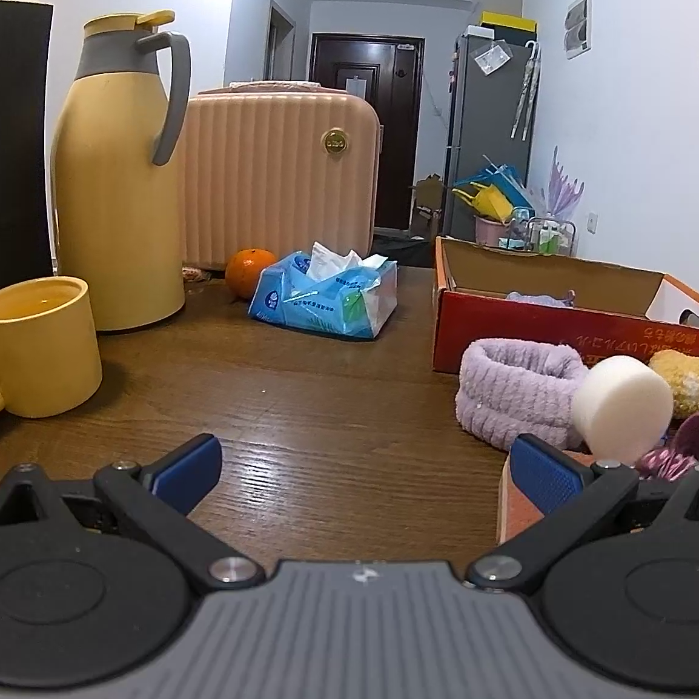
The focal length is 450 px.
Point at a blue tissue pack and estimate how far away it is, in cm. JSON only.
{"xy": [327, 297], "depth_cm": 42.9}
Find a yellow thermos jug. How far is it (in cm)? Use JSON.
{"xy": [121, 194], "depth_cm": 35.8}
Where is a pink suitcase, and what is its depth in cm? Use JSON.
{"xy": [278, 176], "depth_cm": 51.8}
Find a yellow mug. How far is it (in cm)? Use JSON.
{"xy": [36, 340], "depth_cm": 24.5}
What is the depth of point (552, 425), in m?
0.263
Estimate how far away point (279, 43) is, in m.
3.529
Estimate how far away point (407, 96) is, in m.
4.391
